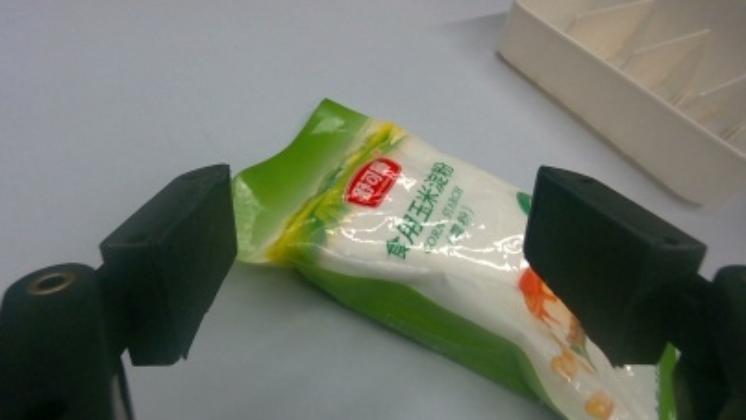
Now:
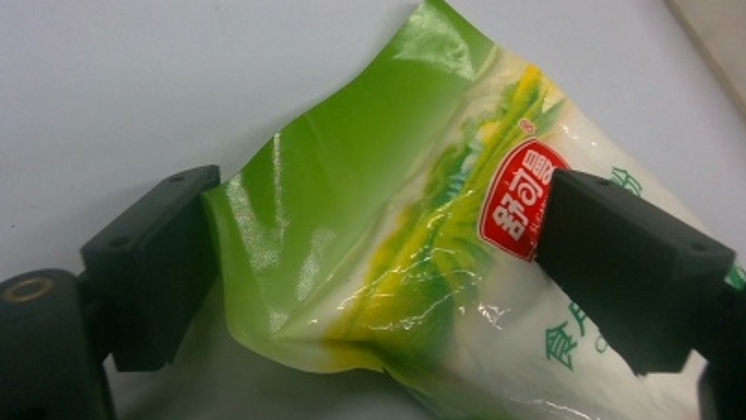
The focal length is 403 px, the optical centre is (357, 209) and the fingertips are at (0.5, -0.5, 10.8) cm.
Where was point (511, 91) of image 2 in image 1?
[370, 138]
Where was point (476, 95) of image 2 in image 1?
[353, 143]
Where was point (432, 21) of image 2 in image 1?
[324, 112]
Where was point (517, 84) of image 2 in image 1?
[375, 134]
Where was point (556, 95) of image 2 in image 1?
[401, 134]
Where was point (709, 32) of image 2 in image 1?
[538, 77]
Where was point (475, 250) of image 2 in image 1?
[340, 208]
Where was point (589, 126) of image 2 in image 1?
[422, 145]
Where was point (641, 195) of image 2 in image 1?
[451, 174]
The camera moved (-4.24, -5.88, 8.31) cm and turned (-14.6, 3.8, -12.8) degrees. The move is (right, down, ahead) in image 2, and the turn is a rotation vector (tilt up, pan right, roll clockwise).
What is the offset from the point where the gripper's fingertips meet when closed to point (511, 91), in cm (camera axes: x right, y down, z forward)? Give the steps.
Same point in image 1: (370, 138)
Lens distortion: small
Corrected for the turn = (370, 138) rotated by (14.6, -3.8, 12.8) degrees = (372, 28)
Shift in x = 372 − 511 = -139 px
Pixels from centre = 372 − 357 = 15 px
Depth = (focal length × move right − pixels from centre × move ahead) / shift = (403 × (-4.24) − 15 × 8.31) / (-139) = (-1708.72 − 124.65) / (-139) = -1833.37 / (-139) = 13.2 cm
Right of the camera = (x − centre x) × depth / focal length = (511 − 357) × 13.2 / 403 = 5.0 cm
Down from the camera = (y − centre y) × depth / focal length = (91 − 209) × 13.2 / 403 = -3.9 cm
Offset = (right, down, depth) − fingertips = (5.0, -3.9, 13.2) − (0.5, -0.5, 10.8) = (4.5, -3.4, 2.4) cm
Between the fingers? no
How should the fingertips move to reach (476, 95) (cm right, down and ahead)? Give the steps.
Same point in image 1: (353, 143)
Lens distortion: small
Corrected for the turn = (353, 143) rotated by (14.6, -3.8, 12.8) degrees = (353, 29)
Shift in x = 353 − 476 = -123 px
Pixels from centre = 353 − 357 = -4 px
Depth = (focal length × move right − pixels from centre × move ahead) / shift = (403 × (-4.24) − (-4) × 8.31) / (-123) = (-1708.72 − (-33.24)) / (-123) = -1675.48 / (-123) = 13.6 cm
Right of the camera = (x − centre x) × depth / focal length = (476 − 357) × 13.6 / 403 = 4.0 cm
Down from the camera = (y − centre y) × depth / focal length = (95 − 209) × 13.6 / 403 = -3.8 cm
Offset = (right, down, depth) − fingertips = (4.0, -3.8, 13.6) − (0.5, -0.5, 10.8) = (3.5, -3.3, 2.8) cm
Between the fingers? no
